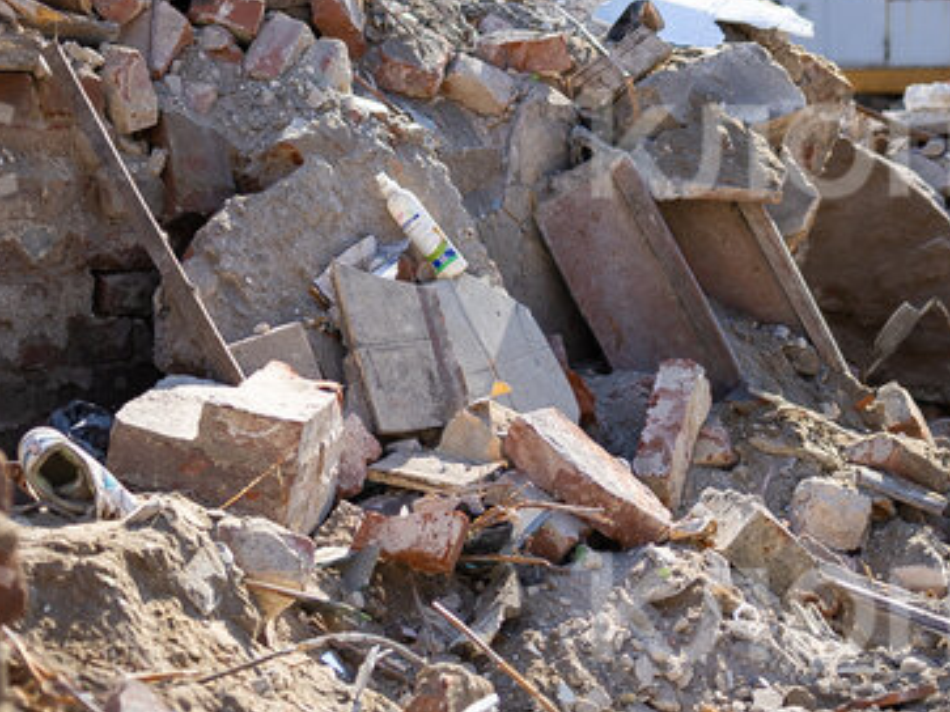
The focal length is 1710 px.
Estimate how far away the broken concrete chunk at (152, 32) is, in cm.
583.2
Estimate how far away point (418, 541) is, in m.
4.570
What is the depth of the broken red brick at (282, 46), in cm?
602.3
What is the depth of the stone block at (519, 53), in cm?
670.3
